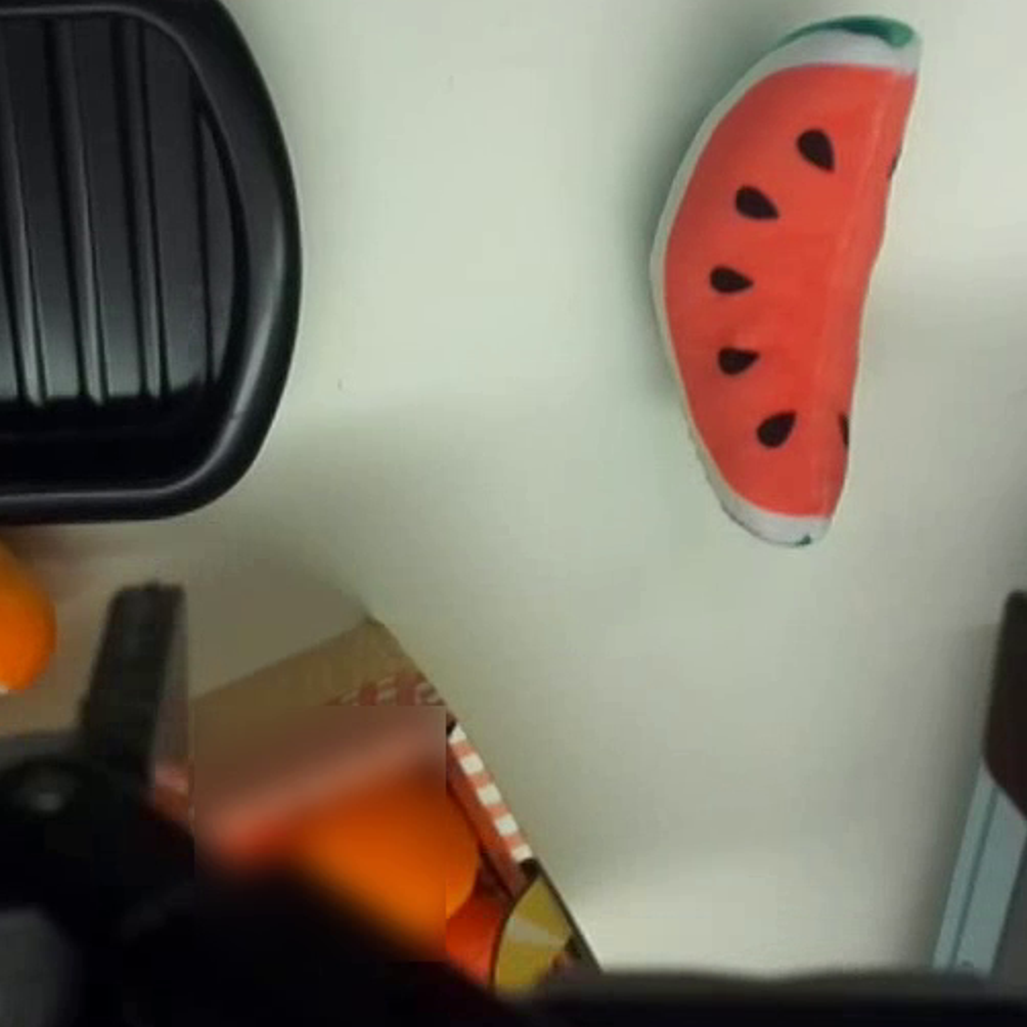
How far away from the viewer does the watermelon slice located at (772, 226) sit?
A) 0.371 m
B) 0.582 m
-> A
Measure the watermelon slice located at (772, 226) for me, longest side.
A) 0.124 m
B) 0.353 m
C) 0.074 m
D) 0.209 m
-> A
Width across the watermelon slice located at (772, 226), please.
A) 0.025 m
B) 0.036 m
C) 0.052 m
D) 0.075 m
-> C
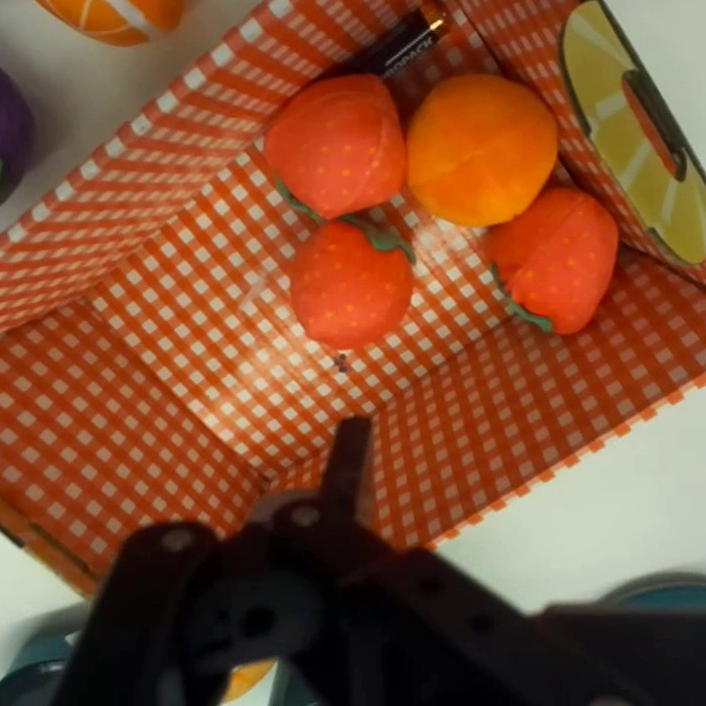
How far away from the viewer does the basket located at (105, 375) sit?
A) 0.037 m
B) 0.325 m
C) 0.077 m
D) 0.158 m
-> B
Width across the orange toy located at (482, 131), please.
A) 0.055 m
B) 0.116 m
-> A
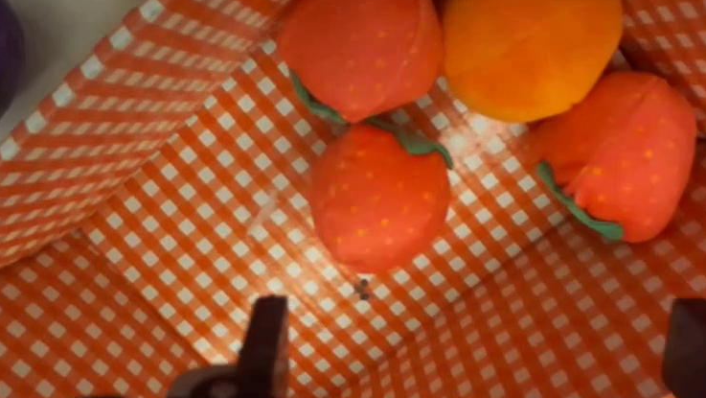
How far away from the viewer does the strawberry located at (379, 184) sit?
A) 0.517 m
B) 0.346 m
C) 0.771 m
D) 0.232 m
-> D
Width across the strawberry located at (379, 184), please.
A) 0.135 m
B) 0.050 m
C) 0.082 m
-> B
